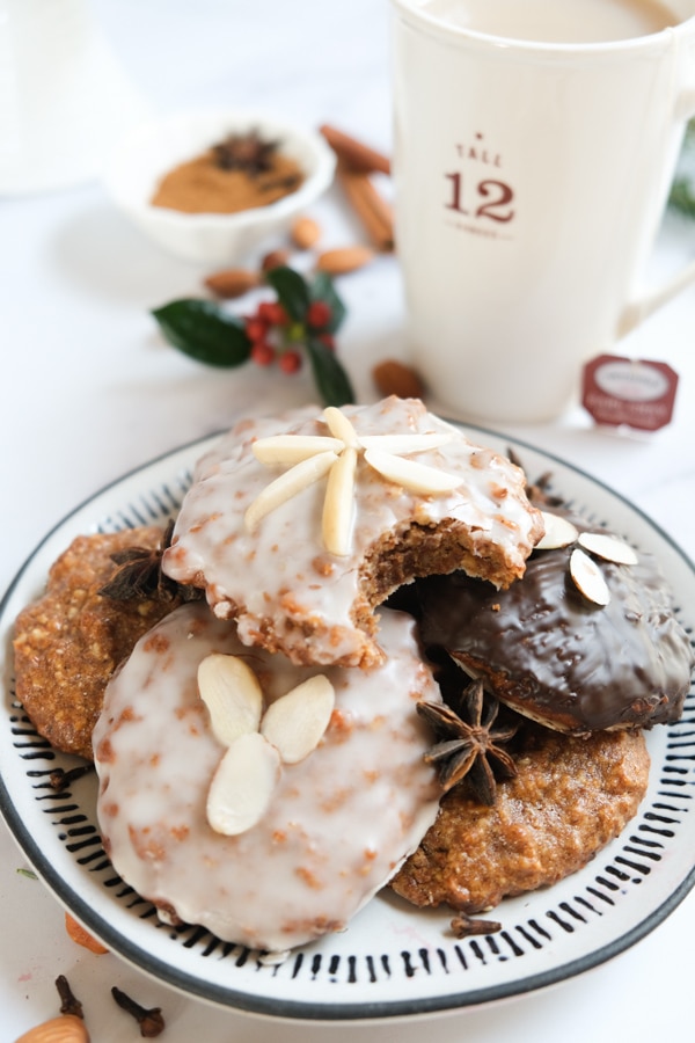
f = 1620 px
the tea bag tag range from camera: 0.485 meters.
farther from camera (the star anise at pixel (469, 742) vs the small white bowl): The small white bowl.
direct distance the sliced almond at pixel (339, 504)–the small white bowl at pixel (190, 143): 0.288 meters.
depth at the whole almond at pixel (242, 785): 0.333 meters.
